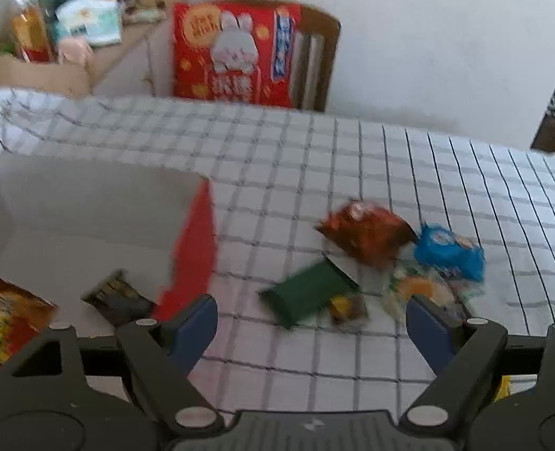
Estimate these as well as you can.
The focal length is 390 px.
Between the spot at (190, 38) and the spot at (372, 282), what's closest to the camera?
The spot at (372, 282)

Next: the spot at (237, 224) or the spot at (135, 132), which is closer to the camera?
The spot at (237, 224)

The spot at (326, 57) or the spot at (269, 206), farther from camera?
The spot at (326, 57)

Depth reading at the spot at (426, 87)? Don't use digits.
One thousand one hundred seventy-four millimetres

